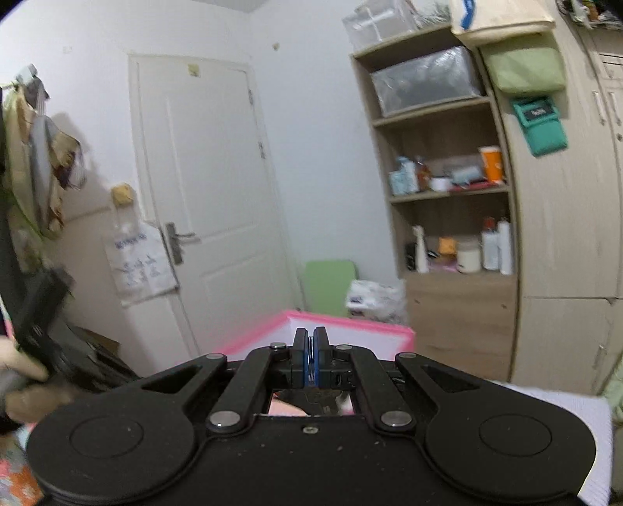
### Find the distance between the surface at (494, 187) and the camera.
It's roughly 786 mm from the lens.

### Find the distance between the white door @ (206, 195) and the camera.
It's roughly 1397 mm from the lens.

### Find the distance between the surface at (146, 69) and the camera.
It's roughly 1056 mm from the lens.

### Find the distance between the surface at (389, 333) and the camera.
It's roughly 320 mm from the lens.

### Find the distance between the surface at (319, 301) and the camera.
It's roughly 1821 mm from the lens.

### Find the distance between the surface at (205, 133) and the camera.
It's roughly 1362 mm from the lens.

